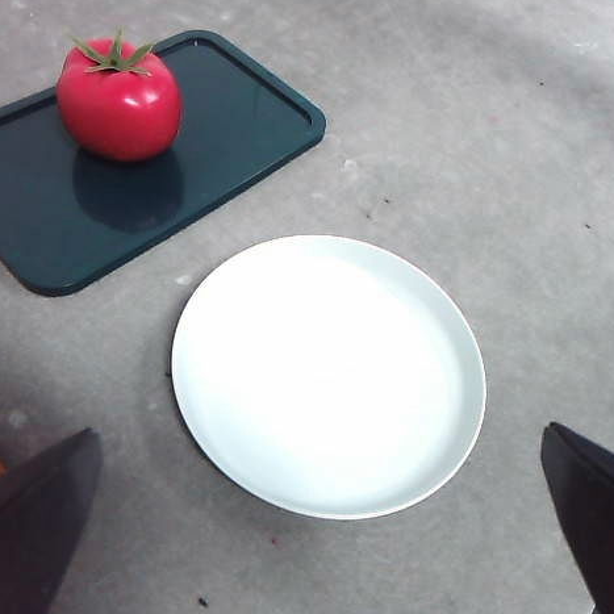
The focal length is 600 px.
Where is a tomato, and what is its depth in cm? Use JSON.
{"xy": [120, 104], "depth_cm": 39.0}
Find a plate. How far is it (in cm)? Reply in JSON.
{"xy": [328, 367], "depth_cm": 36.4}
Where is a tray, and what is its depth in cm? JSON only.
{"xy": [65, 213], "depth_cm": 39.7}
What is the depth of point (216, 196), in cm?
42.6
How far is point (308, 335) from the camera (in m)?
0.374
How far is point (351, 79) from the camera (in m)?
0.541
